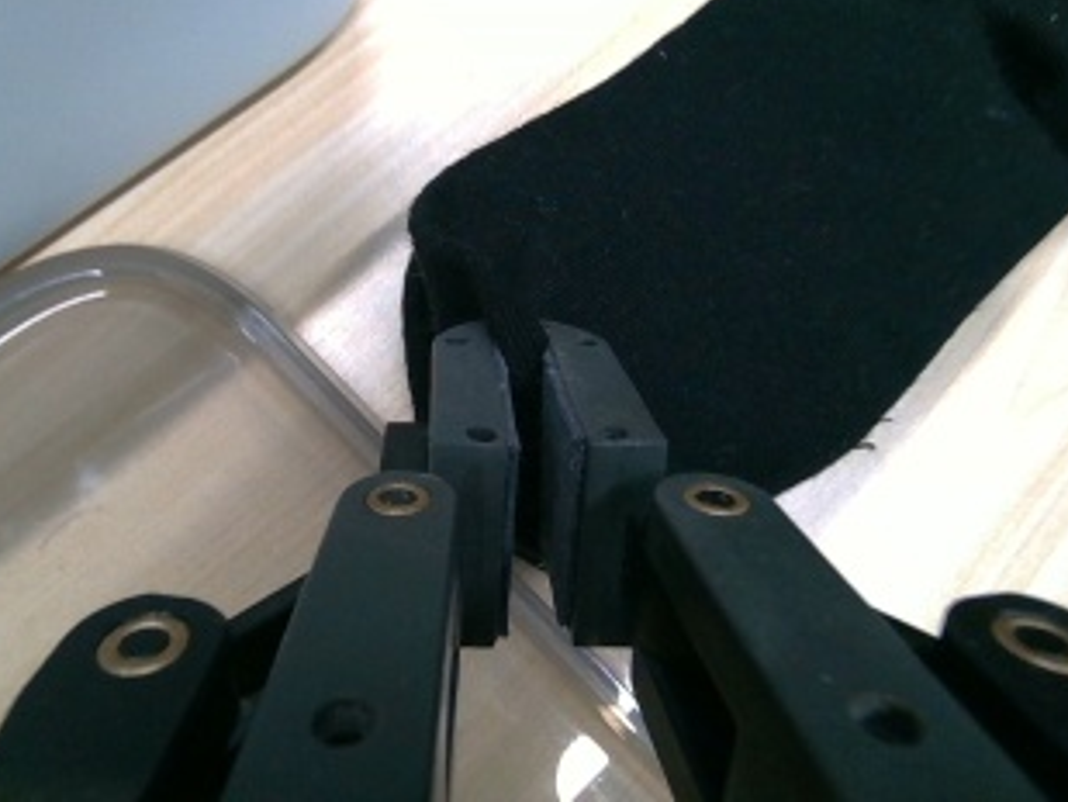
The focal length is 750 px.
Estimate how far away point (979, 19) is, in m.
0.17
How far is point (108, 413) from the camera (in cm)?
13.7
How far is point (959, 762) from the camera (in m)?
0.05
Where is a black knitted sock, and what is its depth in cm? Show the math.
Pixel: (765, 212)
Endpoints: (686, 26), (912, 374)
Size in the image = √((912 − 686)² + (374 − 26)²) = 415 px
Real size ≈ 9.1 cm
Depth = focal length × real size ÷ size in the image = 750 × 9.1 ÷ 415 = 16.4 cm
